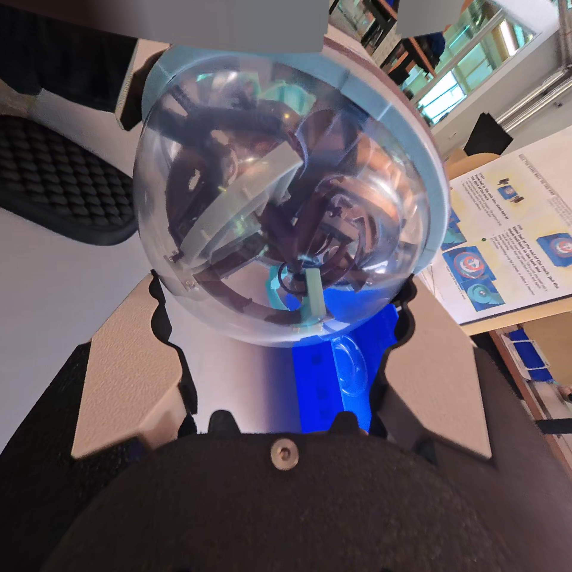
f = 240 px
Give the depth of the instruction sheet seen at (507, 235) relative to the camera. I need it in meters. 0.437 m
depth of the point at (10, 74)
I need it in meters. 0.234 m
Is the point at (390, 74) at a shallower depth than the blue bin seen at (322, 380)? no
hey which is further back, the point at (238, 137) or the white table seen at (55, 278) the white table seen at (55, 278)
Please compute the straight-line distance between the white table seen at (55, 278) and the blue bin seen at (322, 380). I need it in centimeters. 33.5 cm
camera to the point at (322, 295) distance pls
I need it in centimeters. 10.1 cm
